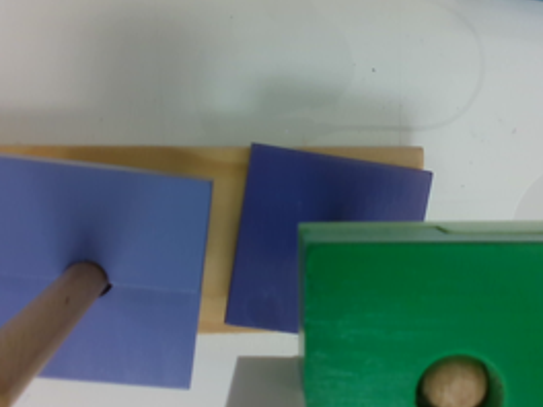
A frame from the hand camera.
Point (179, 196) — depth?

Approx. 8.3 inches

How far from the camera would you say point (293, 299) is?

Approx. 10.6 inches

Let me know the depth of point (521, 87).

Approx. 11.9 inches

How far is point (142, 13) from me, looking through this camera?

Approx. 11.4 inches

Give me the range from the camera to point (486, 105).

Approx. 11.9 inches

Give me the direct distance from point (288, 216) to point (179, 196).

Approx. 2.7 inches

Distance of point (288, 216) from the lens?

Approx. 10.5 inches

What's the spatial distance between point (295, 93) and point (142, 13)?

Approx. 3.1 inches

